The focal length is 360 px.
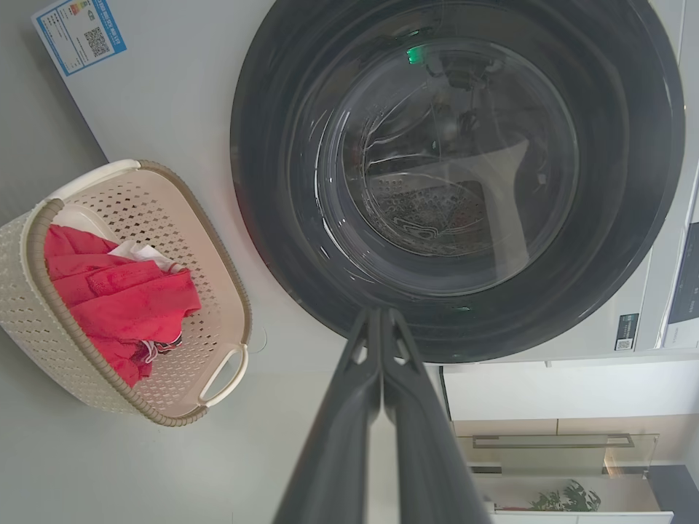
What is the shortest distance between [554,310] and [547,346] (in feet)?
0.243

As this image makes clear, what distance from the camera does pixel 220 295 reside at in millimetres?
423

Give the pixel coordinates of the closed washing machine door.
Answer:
(446, 167)

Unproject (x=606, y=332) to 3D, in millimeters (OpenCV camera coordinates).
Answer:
(284, 78, 376)

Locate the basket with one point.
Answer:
(17, 292)

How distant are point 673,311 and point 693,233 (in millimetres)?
95

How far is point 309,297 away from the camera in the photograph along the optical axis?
41.9 centimetres

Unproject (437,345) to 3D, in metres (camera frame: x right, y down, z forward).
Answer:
(0.099, 0.093, 0.396)

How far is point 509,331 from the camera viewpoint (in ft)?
1.181

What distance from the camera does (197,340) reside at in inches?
17.31

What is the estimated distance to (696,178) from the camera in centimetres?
28.4

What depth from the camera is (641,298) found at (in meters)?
0.345

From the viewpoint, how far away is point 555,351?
402mm

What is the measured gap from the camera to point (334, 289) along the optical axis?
425 mm
